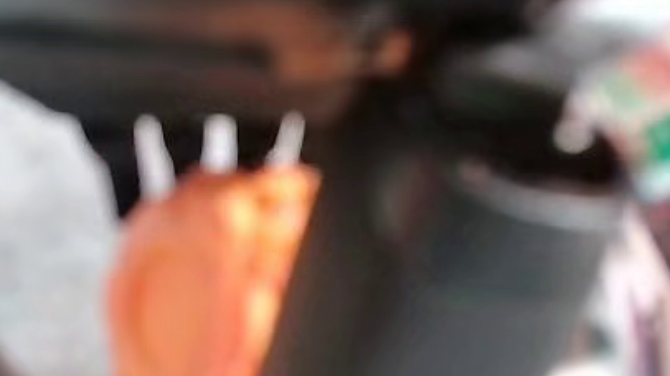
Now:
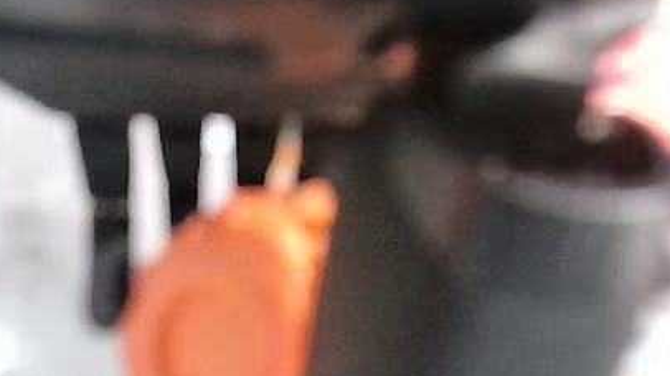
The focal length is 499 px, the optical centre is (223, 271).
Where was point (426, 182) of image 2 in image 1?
on the gripper
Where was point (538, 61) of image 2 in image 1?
moved
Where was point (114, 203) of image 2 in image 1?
moved
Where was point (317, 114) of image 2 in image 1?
on the gripper
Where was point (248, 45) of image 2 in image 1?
on the gripper
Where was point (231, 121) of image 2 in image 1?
on the gripper
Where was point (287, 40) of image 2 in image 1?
on the gripper
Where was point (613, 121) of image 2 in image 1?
on the gripper
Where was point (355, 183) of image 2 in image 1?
on the gripper
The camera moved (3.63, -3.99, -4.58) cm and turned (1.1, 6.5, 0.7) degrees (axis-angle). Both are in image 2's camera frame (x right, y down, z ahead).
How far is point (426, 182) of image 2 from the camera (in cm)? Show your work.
Same point in image 1: it moves with the camera, so can't triangulate
Depth ≈ 4.8 cm
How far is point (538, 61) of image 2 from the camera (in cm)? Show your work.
Same point in image 1: it moved, so can't triangulate
Depth ≈ 5.1 cm
